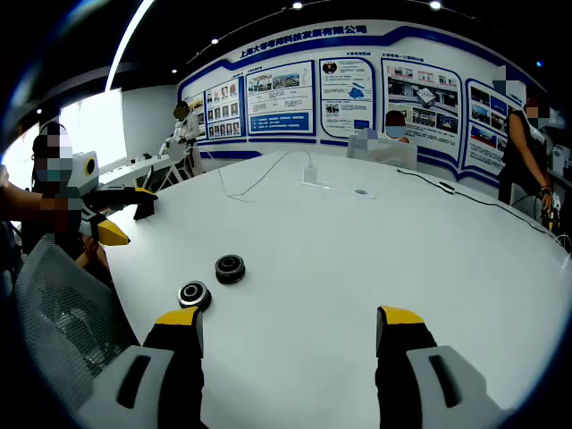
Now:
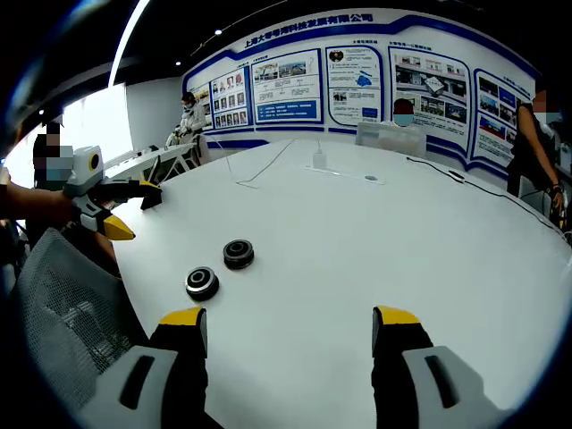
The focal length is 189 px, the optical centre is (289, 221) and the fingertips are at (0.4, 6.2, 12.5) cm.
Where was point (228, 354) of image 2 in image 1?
[224, 363]
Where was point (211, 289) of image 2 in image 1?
[204, 303]
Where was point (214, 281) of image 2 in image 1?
[206, 296]
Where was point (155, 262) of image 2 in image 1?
[148, 271]
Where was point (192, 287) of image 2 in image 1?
[185, 300]
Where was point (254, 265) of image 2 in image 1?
[246, 280]
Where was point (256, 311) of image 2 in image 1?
[249, 324]
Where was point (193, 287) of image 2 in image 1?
[186, 300]
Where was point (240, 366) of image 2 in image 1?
[236, 376]
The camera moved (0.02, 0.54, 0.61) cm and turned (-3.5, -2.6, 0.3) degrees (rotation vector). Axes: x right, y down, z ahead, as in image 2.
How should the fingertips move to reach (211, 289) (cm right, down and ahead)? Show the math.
Same point in image 1: (204, 303)
Lens distortion: too large to triangulate
Estimated depth ≈ 19.6 cm
Right of the camera ≈ -9.1 cm
Down from the camera ≈ 7.9 cm
From the fingertips = (right, down, depth) - fingertips = (-9.1, 7.9, 19.6) - (0.4, 6.2, 12.5) = (-9.5, 1.7, 7.1) cm
Between the fingers? no
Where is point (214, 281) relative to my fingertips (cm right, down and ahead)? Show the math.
Same point in image 1: (206, 296)
Lens distortion: too large to triangulate
Estimated depth ≈ 20.2 cm
Right of the camera ≈ -8.9 cm
Down from the camera ≈ 7.2 cm
From the fingertips = (right, down, depth) - fingertips = (-8.9, 7.2, 20.2) - (0.4, 6.2, 12.5) = (-9.3, 1.0, 7.7) cm
Between the fingers? no
